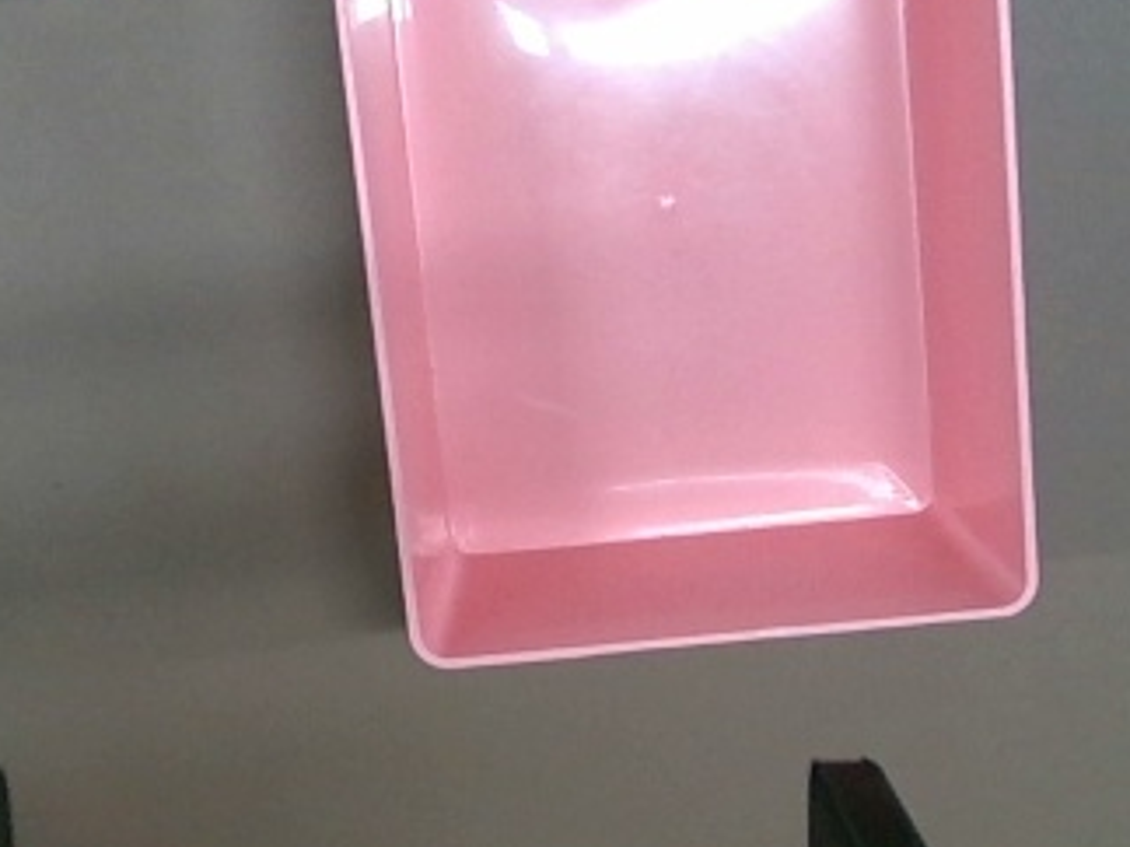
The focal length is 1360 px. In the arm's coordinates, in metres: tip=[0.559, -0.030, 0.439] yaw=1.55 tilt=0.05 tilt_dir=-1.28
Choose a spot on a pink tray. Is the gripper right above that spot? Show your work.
Pink tray: pixel (673, 243)
Where the gripper would land: (515, 293)
Offset right in the image ≈ 0.071 m
Offset up in the image ≈ 0.021 m
Image right, in the arm's axes = (cos(yaw), sin(yaw)) = (cos(1.55), sin(1.55)) = (0.021, 1.000)
Image up, in the arm's axes = (-sin(yaw), cos(yaw)) = (-1.000, 0.021)
Move = offset right * image right + offset up * image up = 0.071 * (0.021, 1.000) + 0.021 * (-1.000, 0.021) = (-0.020, 0.071) m
Target = tip + move = (0.559, -0.030) + (-0.020, 0.071) = (0.539, 0.041) m
Distance to move = sqrt((-0.020)^2 + 0.071^2) = 0.074 m
Lined up (within 0.02 m)? 0.074 >= 0.02, so no
